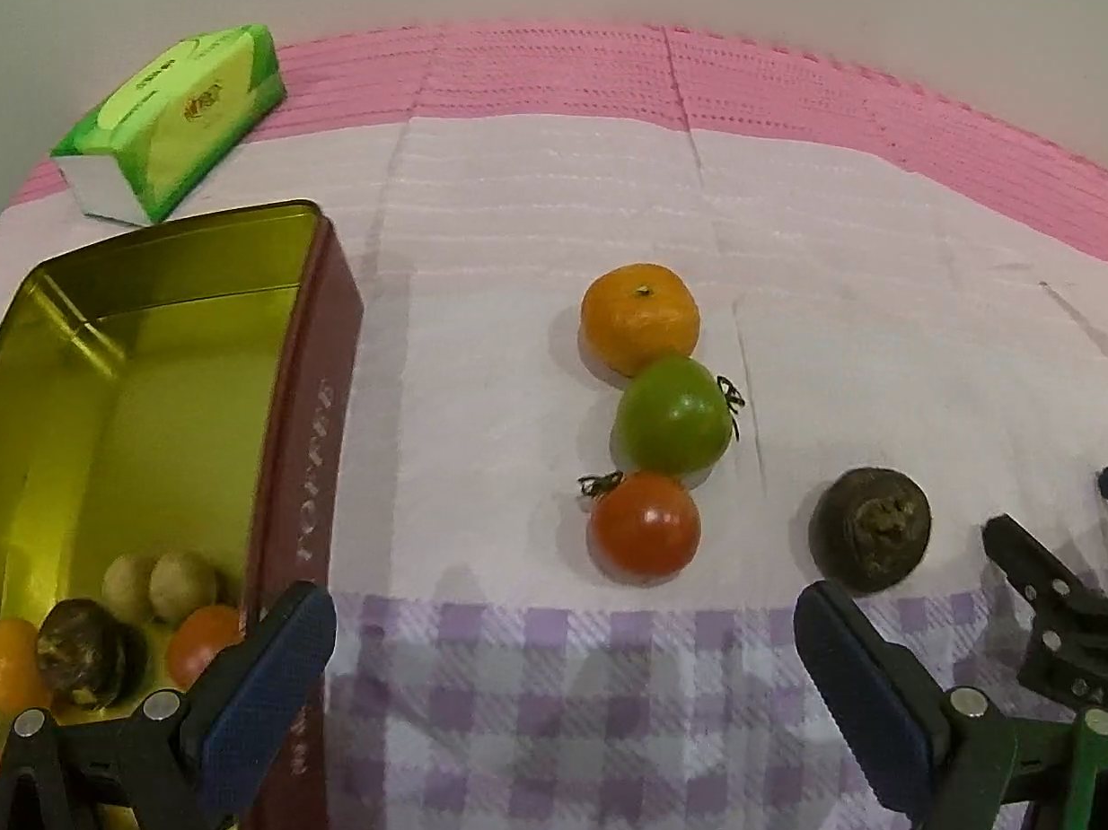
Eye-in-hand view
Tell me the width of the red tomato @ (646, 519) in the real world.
About 32 mm, judging by the image.

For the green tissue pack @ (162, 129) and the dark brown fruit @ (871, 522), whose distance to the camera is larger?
Farther: the green tissue pack

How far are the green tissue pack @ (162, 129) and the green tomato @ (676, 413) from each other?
That's roughly 300 mm.

